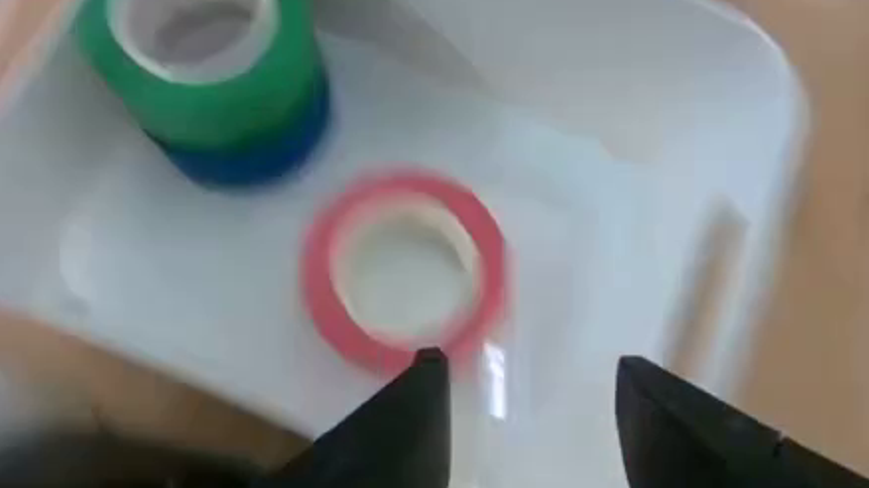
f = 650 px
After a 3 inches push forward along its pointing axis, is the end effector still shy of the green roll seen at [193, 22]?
yes

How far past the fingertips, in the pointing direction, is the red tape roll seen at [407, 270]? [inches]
4.5

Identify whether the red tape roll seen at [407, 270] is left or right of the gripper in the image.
left

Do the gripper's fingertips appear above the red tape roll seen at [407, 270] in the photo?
no

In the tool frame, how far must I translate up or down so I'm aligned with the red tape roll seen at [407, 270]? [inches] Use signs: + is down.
0.8

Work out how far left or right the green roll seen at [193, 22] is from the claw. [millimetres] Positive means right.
-94

